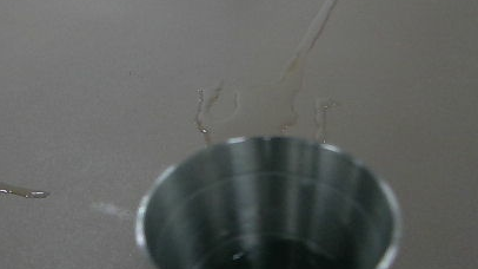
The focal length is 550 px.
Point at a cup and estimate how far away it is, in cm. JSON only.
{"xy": [269, 235], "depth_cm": 13.3}
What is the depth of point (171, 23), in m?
0.50
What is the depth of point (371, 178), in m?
0.10
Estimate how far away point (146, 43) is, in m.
0.47
